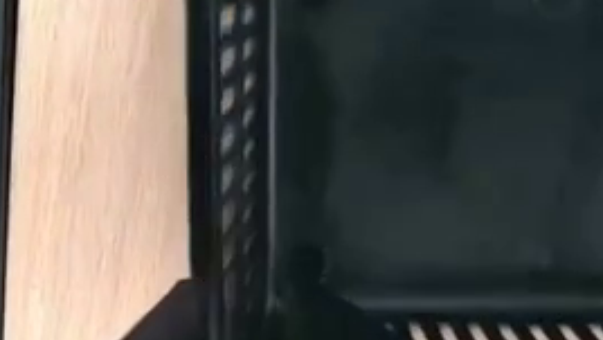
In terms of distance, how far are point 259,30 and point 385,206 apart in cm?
5.3

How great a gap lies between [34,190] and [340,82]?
80 mm

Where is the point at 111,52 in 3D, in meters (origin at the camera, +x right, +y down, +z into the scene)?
(-0.046, -0.028, 0.170)

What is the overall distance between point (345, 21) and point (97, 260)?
84 mm

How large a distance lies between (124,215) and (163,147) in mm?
20

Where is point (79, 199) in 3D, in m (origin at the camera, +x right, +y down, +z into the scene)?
(-0.056, 0.007, 0.176)

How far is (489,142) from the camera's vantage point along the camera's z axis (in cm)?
18.4

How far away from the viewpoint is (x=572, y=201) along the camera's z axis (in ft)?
0.619

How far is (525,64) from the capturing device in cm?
18.1

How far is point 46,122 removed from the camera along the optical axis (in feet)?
0.564

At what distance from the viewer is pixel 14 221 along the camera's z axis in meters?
0.176

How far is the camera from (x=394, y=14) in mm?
174

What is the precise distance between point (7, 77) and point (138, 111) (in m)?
0.036

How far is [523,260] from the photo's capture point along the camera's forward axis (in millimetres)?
191

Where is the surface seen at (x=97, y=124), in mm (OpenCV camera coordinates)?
(-50, -11, 173)

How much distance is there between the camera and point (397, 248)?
0.186m

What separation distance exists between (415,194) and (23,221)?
98mm

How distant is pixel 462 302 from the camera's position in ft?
0.622
